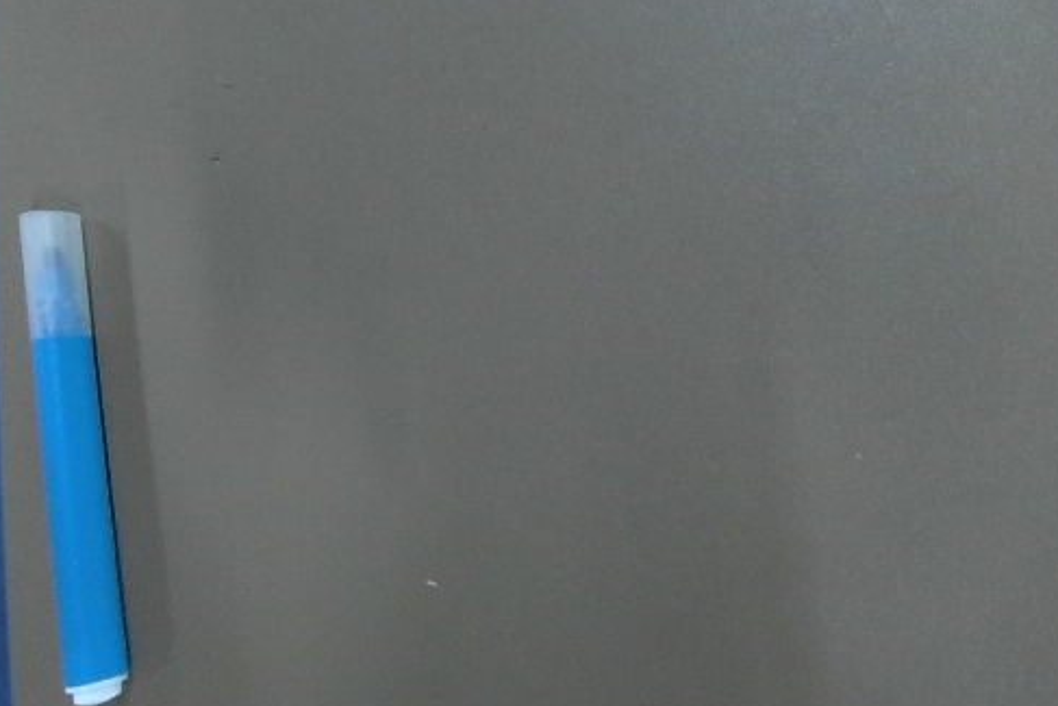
How much does the blue pen measure along its longest side? Report lengths in cm.
Answer:
around 13.2 cm
